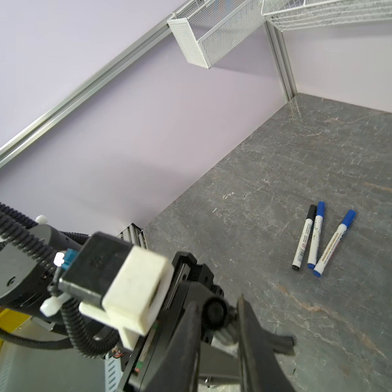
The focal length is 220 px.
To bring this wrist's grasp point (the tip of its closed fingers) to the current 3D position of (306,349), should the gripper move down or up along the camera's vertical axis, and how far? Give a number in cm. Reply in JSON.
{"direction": "down", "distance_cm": 17.4}

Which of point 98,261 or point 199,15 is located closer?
point 98,261

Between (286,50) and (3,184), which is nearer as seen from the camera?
(3,184)

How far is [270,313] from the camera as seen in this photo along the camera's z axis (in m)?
0.389

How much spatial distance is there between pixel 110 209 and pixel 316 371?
2.128ft

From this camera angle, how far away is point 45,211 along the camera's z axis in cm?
68.2

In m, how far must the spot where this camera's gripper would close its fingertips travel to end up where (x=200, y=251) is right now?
0.476

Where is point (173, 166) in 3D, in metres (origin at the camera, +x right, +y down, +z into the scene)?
(-0.069, -0.093, 0.735)

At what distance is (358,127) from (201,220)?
46.5cm

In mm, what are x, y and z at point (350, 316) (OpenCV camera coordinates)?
(238, 173, 320)

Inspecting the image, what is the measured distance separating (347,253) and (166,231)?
478 mm

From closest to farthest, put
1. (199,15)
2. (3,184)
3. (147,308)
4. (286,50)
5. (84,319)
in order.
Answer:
(147,308) → (84,319) → (199,15) → (3,184) → (286,50)

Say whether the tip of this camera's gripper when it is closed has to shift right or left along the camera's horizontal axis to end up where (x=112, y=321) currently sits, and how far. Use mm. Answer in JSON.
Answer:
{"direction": "left", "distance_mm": 50}

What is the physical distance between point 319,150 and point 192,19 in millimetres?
452

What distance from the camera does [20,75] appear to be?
52.7 centimetres

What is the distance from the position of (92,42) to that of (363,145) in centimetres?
67.2

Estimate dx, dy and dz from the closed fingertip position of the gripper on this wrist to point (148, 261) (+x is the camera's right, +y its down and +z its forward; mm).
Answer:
(-33, -16, 23)

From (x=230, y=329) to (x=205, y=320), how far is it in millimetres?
13

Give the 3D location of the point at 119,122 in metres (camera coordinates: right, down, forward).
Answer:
(-0.206, -0.194, 0.631)

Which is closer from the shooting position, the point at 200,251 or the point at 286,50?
the point at 200,251

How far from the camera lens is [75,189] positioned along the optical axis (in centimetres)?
68.0

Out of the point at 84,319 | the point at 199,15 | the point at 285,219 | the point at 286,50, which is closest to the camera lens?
the point at 84,319

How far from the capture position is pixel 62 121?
0.593m

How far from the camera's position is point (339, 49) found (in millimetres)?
508

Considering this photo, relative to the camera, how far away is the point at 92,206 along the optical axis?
0.717 metres

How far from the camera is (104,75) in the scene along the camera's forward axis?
22.02 inches

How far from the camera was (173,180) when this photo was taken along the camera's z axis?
0.760 meters
